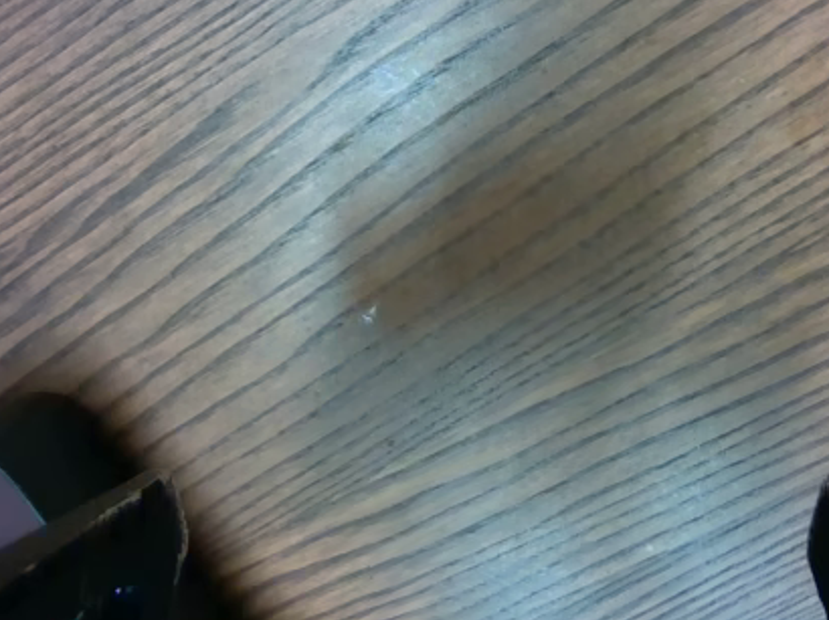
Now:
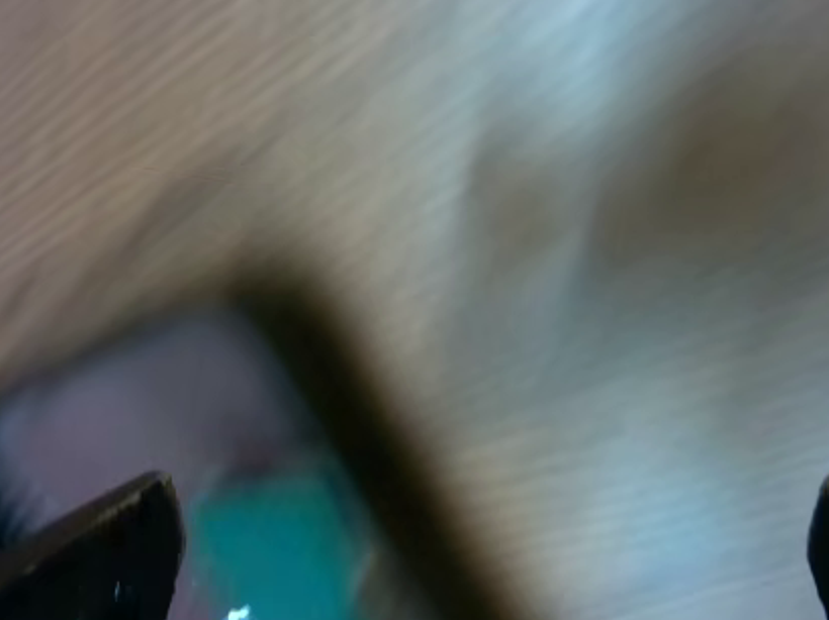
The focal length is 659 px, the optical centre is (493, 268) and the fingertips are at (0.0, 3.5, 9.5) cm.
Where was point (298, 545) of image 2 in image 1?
out of view
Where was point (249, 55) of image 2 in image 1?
[7, 163]
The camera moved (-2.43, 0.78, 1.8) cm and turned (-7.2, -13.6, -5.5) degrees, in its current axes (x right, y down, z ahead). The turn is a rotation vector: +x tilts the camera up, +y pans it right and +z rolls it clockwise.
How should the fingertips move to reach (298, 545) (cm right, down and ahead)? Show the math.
In image 1: out of view, so can't triangulate
Estimated depth ≈ 23.3 cm
Right of the camera = (x - centre x) · depth / focal length = (298 - 493) · 23.3 / 659 = -6.9 cm
Down from the camera = (y - centre y) · depth / focal length = (545 - 268) · 23.3 / 659 = 9.8 cm
From the fingertips = (right, down, depth) - fingertips = (-6.9, 9.8, 23.3) - (0.0, 3.5, 9.5) = (-6.9, 6.3, 13.8) cm
Between the fingers? no
